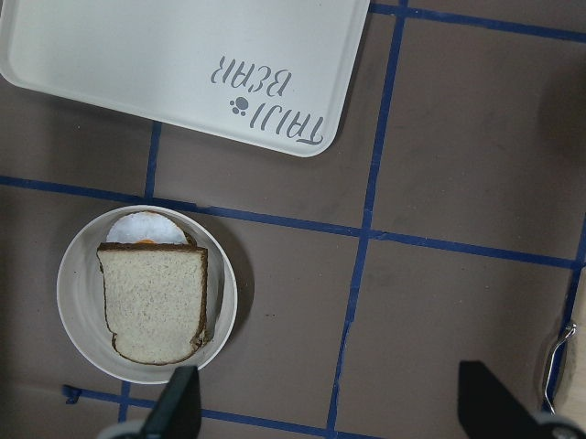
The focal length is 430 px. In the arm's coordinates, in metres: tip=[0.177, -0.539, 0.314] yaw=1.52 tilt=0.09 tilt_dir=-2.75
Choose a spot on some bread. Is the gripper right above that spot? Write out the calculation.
Bread: at (156, 283)
Spot straight below the gripper: (317, 261)
Error right in the picture ≈ -0.170 m
Error up in the picture ≈ -0.015 m
Picture right, in the arm's axes = (cos(yaw), sin(yaw)) = (cos(1.52), sin(1.52)) = (0.051, 0.999)
Picture up, in the arm's axes = (-sin(yaw), cos(yaw)) = (-0.999, 0.051)
Move = error right × picture right + error up × picture up = -0.170 × (0.051, 0.999) + (-0.015) × (-0.999, 0.051) = (0.006, -0.171) m
Target = tip + move = (0.177, -0.539) + (0.006, -0.171) = (0.183, -0.710) m
Distance to move = √(0.006² + (-0.171)²) = 0.171 m
Lined up (within 0.02 m)? 0.171 ≥ 0.02, so no
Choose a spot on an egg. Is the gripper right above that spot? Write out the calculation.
Egg: at (151, 228)
Spot straight below the gripper: (317, 261)
Error right in the picture ≈ -0.179 m
Error up in the picture ≈ 0.042 m
Picture right, in the arm's axes = (cos(yaw), sin(yaw)) = (cos(1.52), sin(1.52)) = (0.051, 0.999)
Picture up, in the arm's axes = (-sin(yaw), cos(yaw)) = (-0.999, 0.051)
Move = error right × picture right + error up × picture up = -0.179 × (0.051, 0.999) + 0.042 × (-0.999, 0.051) = (-0.051, -0.177) m
Target = tip + move = (0.177, -0.539) + (-0.051, -0.177) = (0.126, -0.716) m
Distance to move = √((-0.051)² + (-0.177)²) = 0.184 m
Lined up (within 0.02 m)? 0.184 ≥ 0.02, so no
